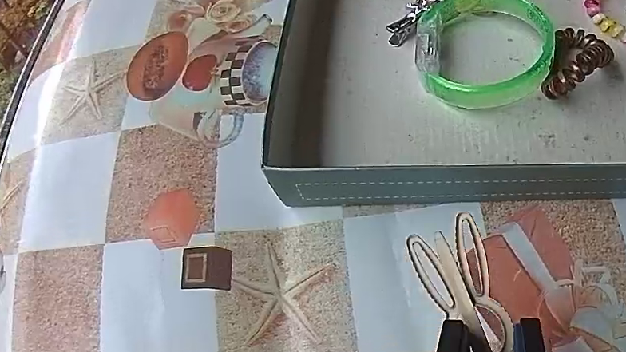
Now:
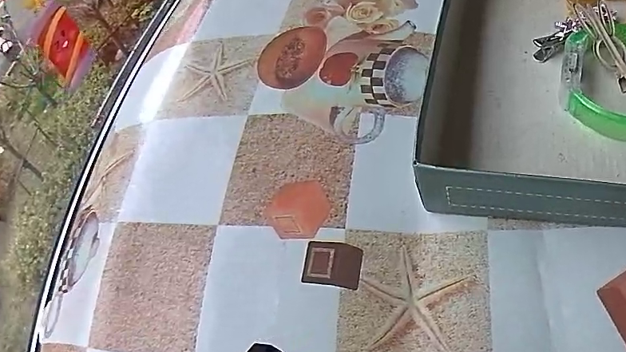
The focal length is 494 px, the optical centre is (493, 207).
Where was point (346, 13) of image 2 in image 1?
[206, 14]
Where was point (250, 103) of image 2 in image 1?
[122, 118]
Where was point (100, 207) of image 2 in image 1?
[2, 241]
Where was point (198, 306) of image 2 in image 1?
[97, 323]
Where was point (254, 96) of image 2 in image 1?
[125, 111]
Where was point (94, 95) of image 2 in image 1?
out of view
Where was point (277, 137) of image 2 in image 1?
[148, 150]
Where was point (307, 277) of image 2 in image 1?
[185, 283]
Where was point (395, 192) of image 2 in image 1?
[256, 191]
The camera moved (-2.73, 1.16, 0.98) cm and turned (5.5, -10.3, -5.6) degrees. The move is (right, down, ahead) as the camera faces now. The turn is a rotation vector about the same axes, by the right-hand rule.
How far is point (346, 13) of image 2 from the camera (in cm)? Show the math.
In image 1: (206, 14)
Lens distortion: too large to triangulate
Depth by eye ≈ 28.1 cm
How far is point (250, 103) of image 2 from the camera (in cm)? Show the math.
In image 1: (122, 118)
Lens distortion: too large to triangulate
Depth by eye ≈ 24.2 cm
